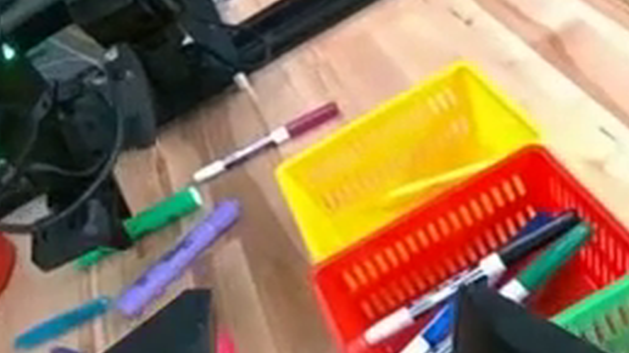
[INFO] the spot at 130,52/the spot at 447,164 closer to camera: the spot at 447,164
[INFO] the spot at 206,27 depth value: 80 cm
[INFO] the spot at 461,256 depth: 48 cm
[INFO] the spot at 620,32 camera distance: 59 cm
[INFO] depth reading for the spot at 579,120: 54 cm
[INFO] lens-to-spot at 110,298 distance: 62 cm
